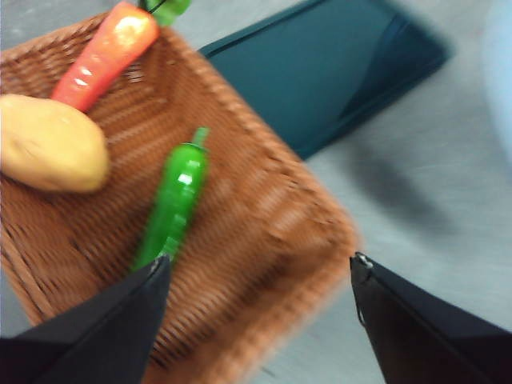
Operator: If the gripper were to line up with the round yellow fruit @ (x=49, y=151), would it shift left or right?
Robot: left
Operator: How far is it, along the gripper's heading, from the fingertips to the wicker basket @ (x=264, y=199), in cm? Leave out the unit.
Robot: 17.1
Operator: The carrot @ (x=105, y=52) - right of the hand or not? Yes or no?
Robot: no
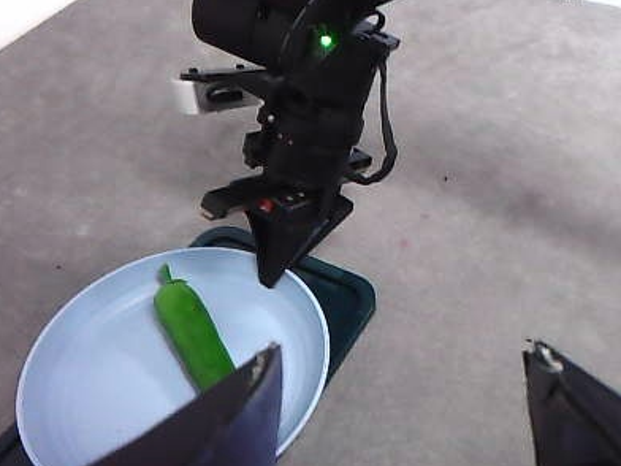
Operator: If the gripper were to line up with the plate @ (x=86, y=390), would it shift left or right?
Robot: left
Operator: How far is it, along the gripper's heading, from the fingertips to the pepper @ (x=197, y=336), in cm? Leave out the unit.
Robot: 32.9
Operator: The pepper @ (x=197, y=336) - right of the hand or not? Yes or no?
Robot: no
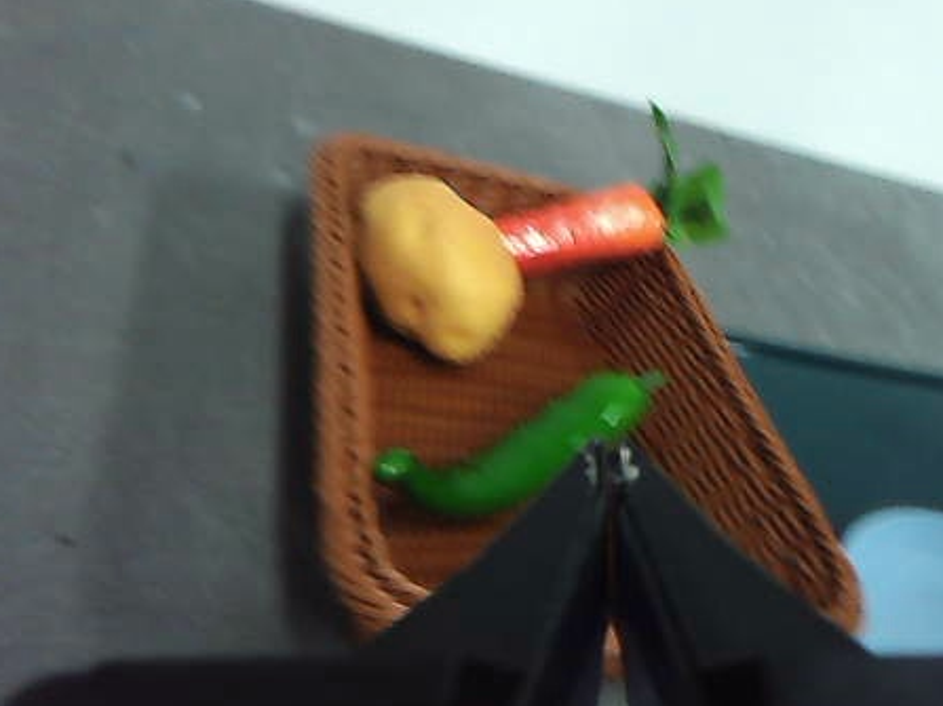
Operator: If the gripper were to line up with the pepper @ (x=513, y=452), would it shift left or right?
Robot: left
Operator: How far is it, along the gripper's heading, from the fingertips to the brown wicker basket @ (x=705, y=407), in cm? Leave out the unit.
Robot: 28.5
Operator: The brown wicker basket @ (x=705, y=407) - right of the hand or not? Yes or no?
Robot: yes
